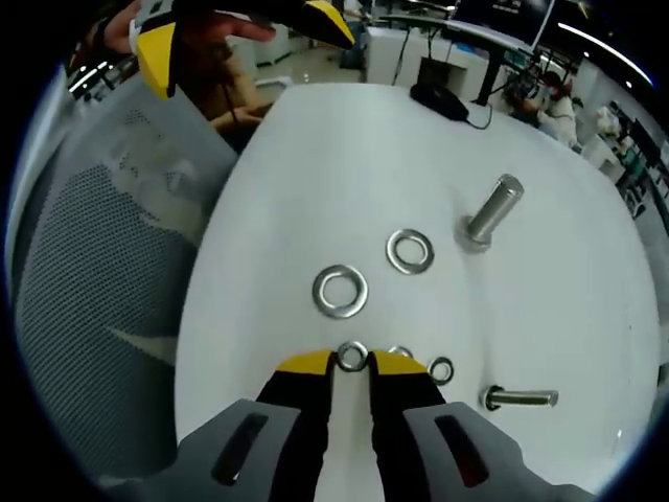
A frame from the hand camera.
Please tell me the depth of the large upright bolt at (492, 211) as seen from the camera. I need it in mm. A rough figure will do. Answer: ~122 millimetres
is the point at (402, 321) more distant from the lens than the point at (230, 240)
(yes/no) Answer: no
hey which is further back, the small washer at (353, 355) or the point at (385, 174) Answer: the point at (385, 174)
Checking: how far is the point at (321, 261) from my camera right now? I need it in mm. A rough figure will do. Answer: ~153 millimetres
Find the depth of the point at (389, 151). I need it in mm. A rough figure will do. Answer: ~213 millimetres
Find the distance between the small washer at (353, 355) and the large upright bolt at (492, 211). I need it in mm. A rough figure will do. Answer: ~129 millimetres
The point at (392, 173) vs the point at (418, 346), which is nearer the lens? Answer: the point at (418, 346)
